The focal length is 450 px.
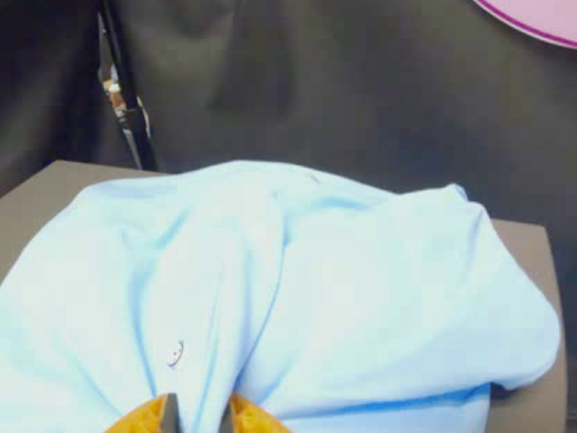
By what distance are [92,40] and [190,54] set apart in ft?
0.324

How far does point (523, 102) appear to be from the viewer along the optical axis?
36.9 cm

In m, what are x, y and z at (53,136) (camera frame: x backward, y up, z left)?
(-0.367, 0.085, 0.211)

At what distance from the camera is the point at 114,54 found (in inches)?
16.07

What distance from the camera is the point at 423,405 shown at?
143mm

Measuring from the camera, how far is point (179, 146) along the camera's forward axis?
1.654 feet

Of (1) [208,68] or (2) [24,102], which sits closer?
(2) [24,102]

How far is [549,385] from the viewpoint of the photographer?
15.2 cm

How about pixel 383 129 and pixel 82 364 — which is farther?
pixel 383 129

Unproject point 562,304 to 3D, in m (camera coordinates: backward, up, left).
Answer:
(-0.476, -0.118, -0.343)

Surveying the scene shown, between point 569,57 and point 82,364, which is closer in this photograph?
point 82,364

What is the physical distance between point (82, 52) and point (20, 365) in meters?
0.342

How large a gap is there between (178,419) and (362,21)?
385 millimetres

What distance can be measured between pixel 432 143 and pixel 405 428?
1.163 feet

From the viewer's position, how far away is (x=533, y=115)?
373mm

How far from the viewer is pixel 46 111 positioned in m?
0.353

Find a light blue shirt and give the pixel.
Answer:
(269,303)

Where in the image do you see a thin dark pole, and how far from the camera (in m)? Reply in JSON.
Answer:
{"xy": [124, 95], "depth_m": 0.442}

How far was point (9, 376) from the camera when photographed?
14.0cm
